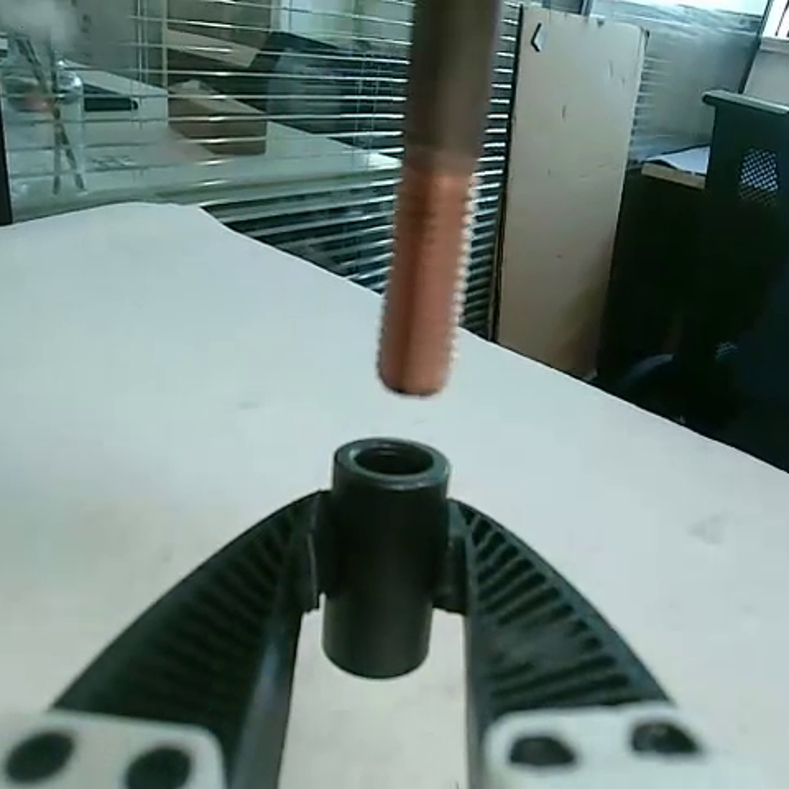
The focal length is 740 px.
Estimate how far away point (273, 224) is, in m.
0.905
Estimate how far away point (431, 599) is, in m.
0.133
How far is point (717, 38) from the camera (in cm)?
158.7
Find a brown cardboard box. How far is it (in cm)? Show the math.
Position in the image: (226, 127)
Edge pixels: (205, 147), (227, 99)
Apparent span = √((227 - 205)² + (147 - 99)²) = 53 px
Actual span ≈ 5.7 cm
Depth = focal length × actual span / apparent span = 740 × 5.7 / 53 = 79.6 cm
